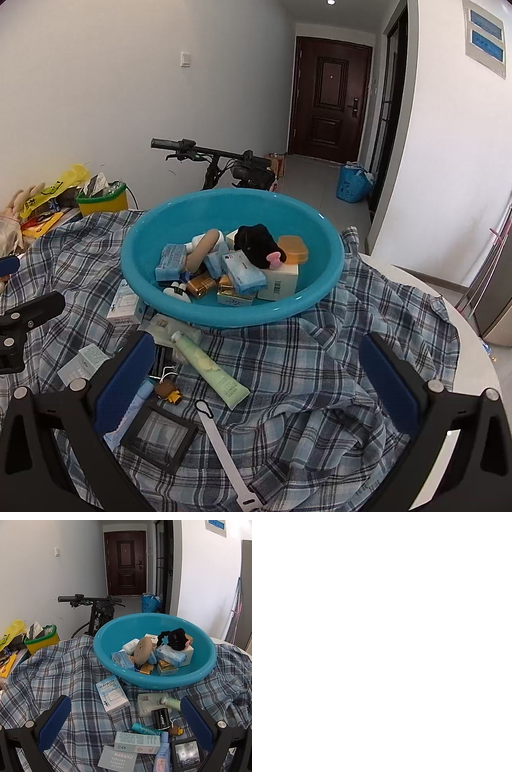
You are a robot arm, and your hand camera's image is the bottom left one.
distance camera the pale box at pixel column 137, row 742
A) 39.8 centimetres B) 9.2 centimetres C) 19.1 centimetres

C)

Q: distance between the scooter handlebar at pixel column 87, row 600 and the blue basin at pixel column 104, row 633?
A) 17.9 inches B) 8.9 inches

A)

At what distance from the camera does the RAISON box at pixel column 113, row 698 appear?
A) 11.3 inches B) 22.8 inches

A)

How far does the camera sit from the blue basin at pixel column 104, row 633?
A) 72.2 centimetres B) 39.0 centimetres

B)

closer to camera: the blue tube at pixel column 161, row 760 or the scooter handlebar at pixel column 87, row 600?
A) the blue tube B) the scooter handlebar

A)

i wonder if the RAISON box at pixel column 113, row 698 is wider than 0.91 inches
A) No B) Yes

B)

